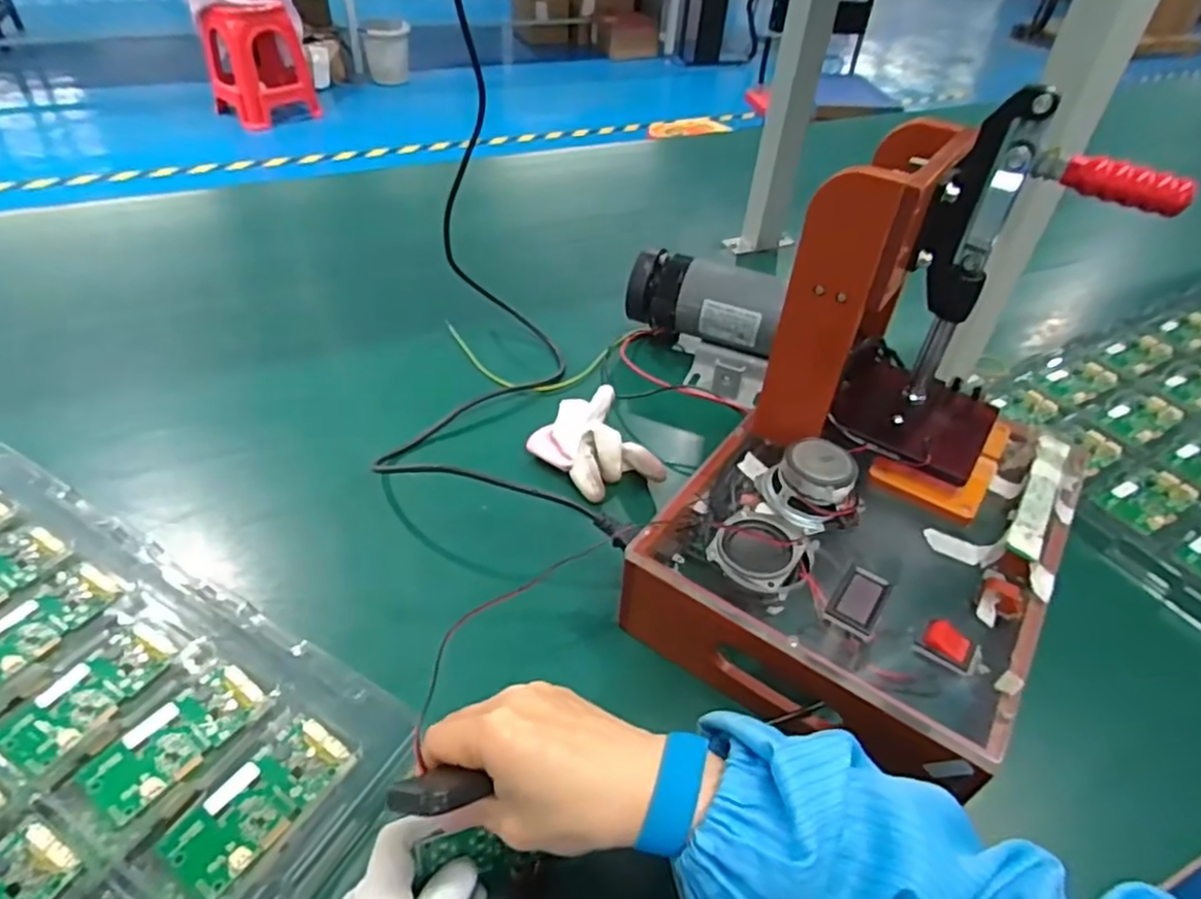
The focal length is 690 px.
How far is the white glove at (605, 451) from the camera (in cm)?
62.2
